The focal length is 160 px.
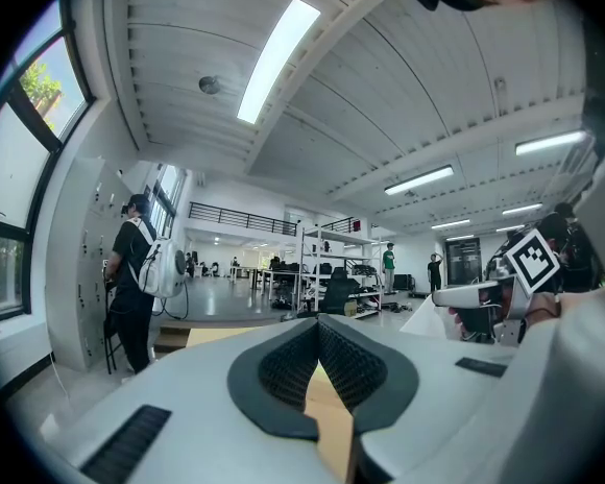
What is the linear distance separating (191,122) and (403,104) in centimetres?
256.7

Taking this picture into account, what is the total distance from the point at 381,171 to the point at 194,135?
2.943 m

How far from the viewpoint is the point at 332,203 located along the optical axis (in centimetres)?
356.0

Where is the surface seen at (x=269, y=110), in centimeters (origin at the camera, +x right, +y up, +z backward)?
(-38.7, 146.2, -144.0)

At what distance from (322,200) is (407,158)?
1901 millimetres

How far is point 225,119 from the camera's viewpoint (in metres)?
1.578

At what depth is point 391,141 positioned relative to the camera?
1729 millimetres

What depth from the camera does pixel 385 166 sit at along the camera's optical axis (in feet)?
7.308

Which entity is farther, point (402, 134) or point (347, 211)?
point (347, 211)

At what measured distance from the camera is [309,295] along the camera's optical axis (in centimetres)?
269.8

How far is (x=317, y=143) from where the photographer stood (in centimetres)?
199.8

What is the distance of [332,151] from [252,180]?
4.666ft

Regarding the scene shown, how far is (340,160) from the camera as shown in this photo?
2294 mm

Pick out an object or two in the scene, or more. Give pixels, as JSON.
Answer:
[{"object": "white peak", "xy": [438, 315]}]

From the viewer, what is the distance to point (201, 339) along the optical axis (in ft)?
2.026

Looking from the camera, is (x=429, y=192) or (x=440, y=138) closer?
(x=440, y=138)

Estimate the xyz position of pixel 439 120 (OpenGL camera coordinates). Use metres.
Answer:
(1.599, 1.461, -1.188)
